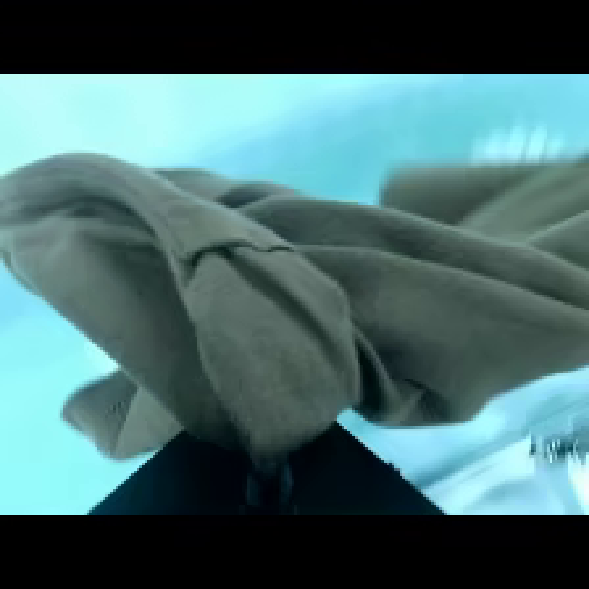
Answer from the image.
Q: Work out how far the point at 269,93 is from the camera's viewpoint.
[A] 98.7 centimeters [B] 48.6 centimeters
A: [B]
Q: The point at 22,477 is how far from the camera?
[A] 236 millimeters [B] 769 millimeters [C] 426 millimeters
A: [C]
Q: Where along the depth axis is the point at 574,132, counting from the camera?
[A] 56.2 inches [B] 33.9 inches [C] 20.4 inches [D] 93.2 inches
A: [C]
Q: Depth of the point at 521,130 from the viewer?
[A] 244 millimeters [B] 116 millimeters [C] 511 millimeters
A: [C]
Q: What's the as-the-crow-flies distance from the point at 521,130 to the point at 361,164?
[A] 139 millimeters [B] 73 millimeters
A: [A]
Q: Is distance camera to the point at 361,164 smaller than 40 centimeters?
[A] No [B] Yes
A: [A]
